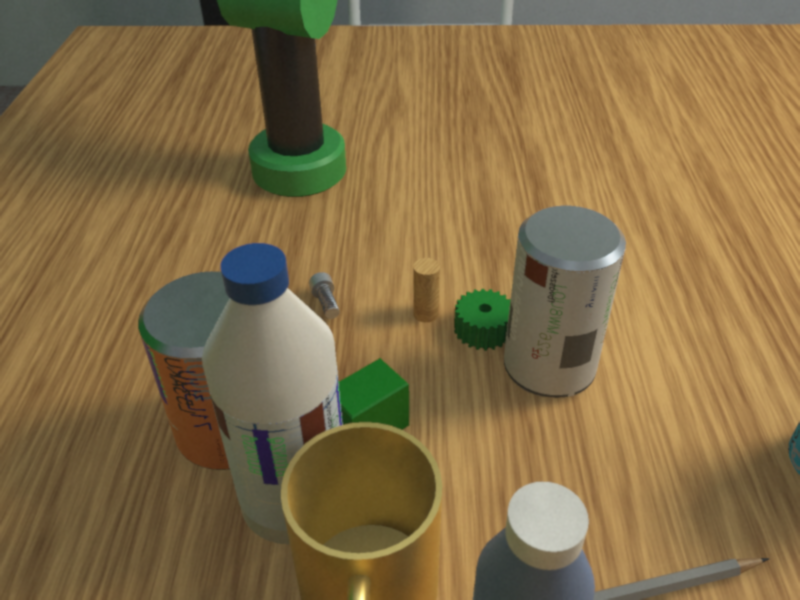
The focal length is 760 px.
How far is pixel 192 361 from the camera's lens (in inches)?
16.39

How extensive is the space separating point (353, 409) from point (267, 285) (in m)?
0.149

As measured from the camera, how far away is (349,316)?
1.951 feet

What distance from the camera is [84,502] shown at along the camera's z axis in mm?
470

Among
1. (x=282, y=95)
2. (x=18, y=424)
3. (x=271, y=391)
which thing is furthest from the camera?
(x=282, y=95)

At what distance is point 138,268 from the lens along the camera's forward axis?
64.2cm

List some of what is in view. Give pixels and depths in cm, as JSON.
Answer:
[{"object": "bottle", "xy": [268, 380], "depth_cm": 36.0}, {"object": "gear", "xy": [482, 319], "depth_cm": 55.7}]

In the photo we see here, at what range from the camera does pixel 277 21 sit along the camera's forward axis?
616 mm

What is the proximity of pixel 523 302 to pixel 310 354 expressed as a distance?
172mm

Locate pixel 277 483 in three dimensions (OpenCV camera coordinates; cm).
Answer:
(-6.6, 9.8, 40.6)

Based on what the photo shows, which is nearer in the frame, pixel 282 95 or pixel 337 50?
pixel 282 95

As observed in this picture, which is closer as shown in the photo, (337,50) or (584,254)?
(584,254)

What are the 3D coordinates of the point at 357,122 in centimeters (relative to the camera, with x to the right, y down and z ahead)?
(-4.6, -19.4, 82.7)

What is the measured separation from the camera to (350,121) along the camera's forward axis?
2.720ft

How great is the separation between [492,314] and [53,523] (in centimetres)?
32.1

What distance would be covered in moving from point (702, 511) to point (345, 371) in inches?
9.94

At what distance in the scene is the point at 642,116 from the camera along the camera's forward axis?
83.0 centimetres

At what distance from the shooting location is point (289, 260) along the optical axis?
64.8 centimetres
